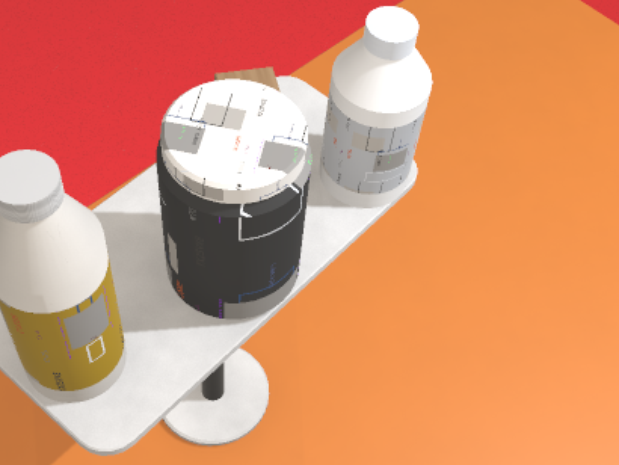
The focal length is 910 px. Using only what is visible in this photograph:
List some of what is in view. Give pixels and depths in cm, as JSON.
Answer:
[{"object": "jar", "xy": [233, 197], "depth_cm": 44.6}, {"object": "bottle", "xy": [375, 112], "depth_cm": 52.7}]

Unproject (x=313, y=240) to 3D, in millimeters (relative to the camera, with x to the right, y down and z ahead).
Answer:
(2, 5, 581)

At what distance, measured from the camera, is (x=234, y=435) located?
0.737 metres

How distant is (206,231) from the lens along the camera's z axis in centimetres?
46.8

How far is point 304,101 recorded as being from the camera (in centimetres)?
65.2

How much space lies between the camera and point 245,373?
30.33 inches

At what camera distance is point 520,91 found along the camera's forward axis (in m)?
1.006

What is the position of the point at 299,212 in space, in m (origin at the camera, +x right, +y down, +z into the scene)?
(-0.005, -0.011, 0.486)

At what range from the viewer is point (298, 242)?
51.3 cm

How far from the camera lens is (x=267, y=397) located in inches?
29.94

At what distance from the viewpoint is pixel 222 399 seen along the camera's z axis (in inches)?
29.72
